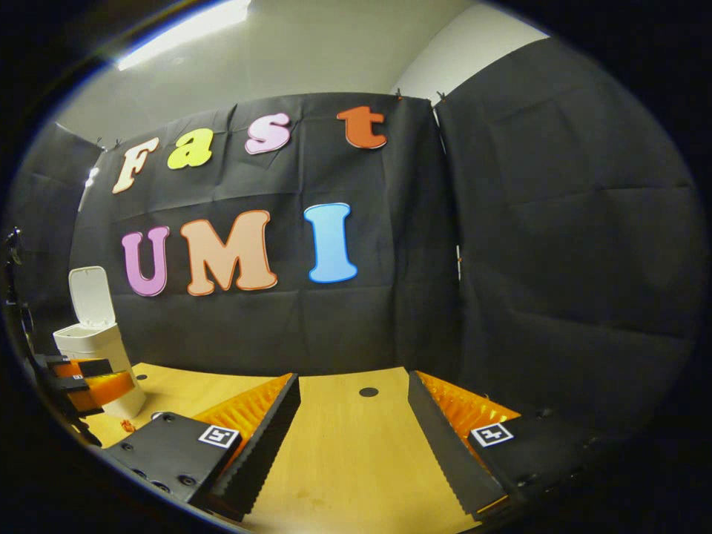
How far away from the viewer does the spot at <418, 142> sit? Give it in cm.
93.0cm from the camera.
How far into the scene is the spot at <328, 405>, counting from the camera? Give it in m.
I'd say 0.526m.
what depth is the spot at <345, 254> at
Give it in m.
Its depth is about 0.844m.
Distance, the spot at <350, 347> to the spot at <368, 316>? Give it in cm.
Roughly 14.2cm in a straight line.
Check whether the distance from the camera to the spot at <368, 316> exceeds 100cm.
no
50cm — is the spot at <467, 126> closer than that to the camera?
no
